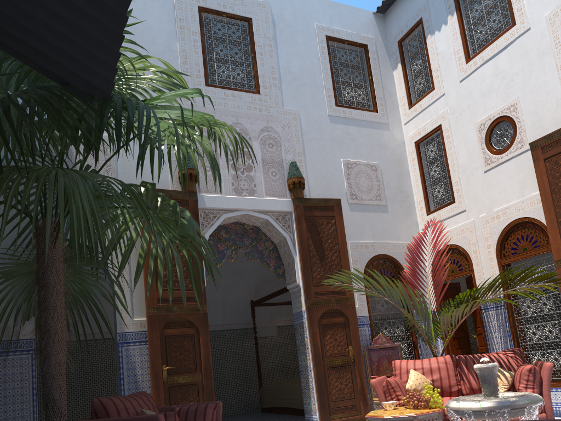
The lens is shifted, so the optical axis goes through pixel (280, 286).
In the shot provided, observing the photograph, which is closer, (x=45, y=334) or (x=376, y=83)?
(x=45, y=334)

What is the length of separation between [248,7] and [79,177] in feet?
14.3

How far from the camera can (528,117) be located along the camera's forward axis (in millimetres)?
4620

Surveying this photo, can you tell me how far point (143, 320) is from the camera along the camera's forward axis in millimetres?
4370

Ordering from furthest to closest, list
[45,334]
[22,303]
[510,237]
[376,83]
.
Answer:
[376,83], [510,237], [22,303], [45,334]

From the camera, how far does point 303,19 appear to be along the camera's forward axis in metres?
5.90

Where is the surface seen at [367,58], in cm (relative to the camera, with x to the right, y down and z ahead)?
(113, -296, 623)

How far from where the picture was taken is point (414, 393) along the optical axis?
3.58 meters

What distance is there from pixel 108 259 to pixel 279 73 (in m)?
3.21

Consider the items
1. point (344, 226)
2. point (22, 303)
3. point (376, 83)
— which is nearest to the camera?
point (22, 303)

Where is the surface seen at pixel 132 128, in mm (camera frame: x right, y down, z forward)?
(-721, -768, 2335)

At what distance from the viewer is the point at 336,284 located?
4.88m

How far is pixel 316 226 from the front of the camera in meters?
5.26

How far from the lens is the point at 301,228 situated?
5188 mm

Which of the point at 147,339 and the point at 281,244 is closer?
the point at 147,339

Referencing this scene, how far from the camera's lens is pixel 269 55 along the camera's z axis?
5.56m

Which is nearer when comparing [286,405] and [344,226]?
[344,226]

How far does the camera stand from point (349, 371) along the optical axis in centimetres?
507

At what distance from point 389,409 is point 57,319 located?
2415mm

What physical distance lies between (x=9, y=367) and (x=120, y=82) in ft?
7.83

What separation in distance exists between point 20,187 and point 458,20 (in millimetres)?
4887

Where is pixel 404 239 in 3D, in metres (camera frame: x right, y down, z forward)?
(1.51, -0.57, 5.88)

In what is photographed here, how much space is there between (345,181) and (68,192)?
13.3 ft
